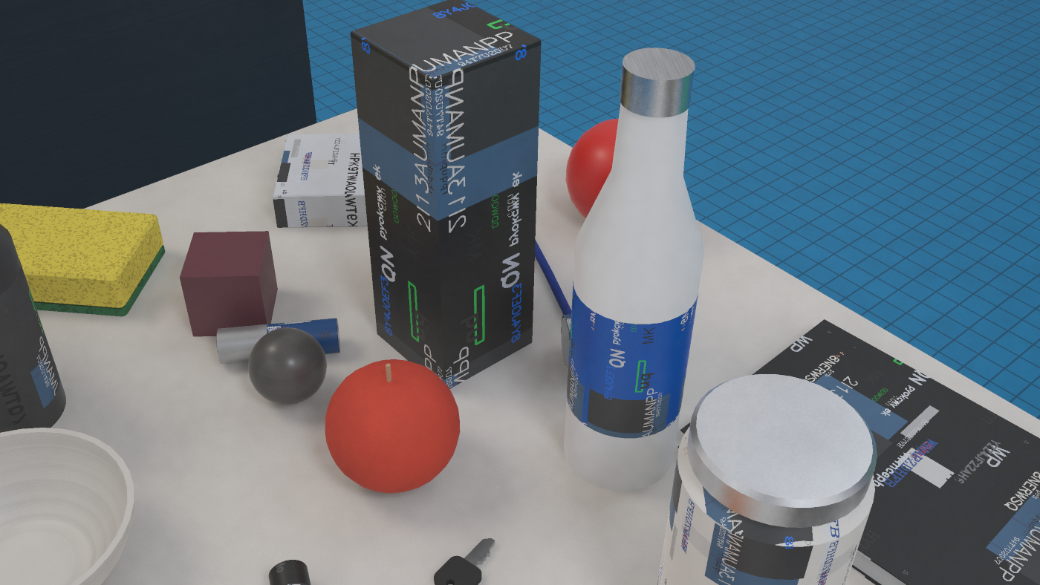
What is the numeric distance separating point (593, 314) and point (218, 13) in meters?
0.701

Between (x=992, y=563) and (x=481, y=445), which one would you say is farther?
(x=481, y=445)

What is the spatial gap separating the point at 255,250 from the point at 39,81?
44.8cm

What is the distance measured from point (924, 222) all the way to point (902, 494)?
5.030ft

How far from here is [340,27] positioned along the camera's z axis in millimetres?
2576

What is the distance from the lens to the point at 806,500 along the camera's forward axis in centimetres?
38.3

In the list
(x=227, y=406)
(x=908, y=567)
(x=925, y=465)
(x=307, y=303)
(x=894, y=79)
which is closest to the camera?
(x=908, y=567)

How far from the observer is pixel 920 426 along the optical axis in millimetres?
585

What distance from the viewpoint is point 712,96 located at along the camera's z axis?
2328 mm

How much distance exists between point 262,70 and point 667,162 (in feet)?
2.483

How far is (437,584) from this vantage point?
0.513m

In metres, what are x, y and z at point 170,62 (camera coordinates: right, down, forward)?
(-0.340, -0.224, 1.041)

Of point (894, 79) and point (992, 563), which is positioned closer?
point (992, 563)

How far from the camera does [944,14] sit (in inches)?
105.85

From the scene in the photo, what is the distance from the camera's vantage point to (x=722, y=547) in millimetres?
405

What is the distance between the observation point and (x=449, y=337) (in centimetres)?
59.8

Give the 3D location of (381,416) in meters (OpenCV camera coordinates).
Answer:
(-0.068, 0.060, 0.522)
